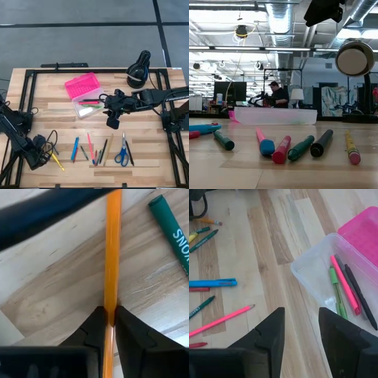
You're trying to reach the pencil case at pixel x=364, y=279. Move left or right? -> For the pencil case at pixel x=364, y=279, it's right.
